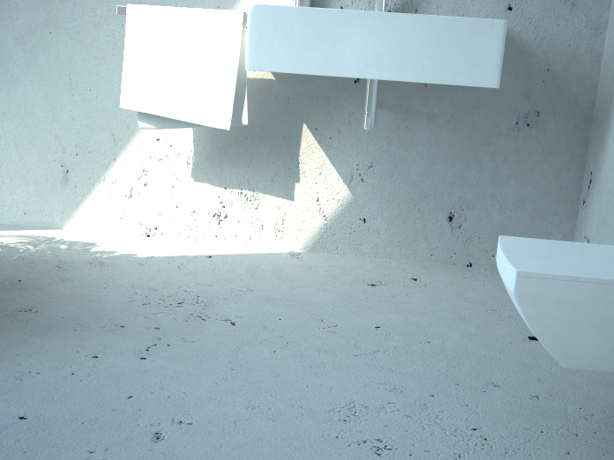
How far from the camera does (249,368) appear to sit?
6.38 ft

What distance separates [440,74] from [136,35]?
105 cm

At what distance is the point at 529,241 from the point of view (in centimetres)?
174

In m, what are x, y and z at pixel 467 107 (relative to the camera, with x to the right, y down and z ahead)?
(0.58, -0.44, 2.83)

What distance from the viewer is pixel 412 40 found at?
2.41 metres

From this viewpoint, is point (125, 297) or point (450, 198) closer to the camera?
point (125, 297)

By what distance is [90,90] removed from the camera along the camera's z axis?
298cm

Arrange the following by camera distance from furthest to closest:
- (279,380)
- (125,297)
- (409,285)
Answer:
(409,285) → (125,297) → (279,380)

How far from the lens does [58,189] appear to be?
3092 millimetres

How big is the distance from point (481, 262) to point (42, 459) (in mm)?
1899

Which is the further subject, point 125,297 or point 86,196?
point 86,196

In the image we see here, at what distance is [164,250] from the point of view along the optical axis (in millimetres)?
2920

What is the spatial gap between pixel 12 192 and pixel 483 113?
72.7 inches

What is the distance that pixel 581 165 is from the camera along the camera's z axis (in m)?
2.83

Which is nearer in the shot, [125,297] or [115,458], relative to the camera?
[115,458]

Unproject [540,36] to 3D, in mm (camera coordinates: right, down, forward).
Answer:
(815, -676, 2742)

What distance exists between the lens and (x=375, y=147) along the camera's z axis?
2.90 metres

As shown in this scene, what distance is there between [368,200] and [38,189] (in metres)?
1.30

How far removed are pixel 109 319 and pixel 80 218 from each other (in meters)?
1.00

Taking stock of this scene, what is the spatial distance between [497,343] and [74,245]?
62.7 inches

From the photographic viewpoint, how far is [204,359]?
1979 millimetres

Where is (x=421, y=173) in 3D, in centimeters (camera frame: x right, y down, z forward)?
(42, -21, 290)

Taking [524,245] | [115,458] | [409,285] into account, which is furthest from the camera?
[409,285]
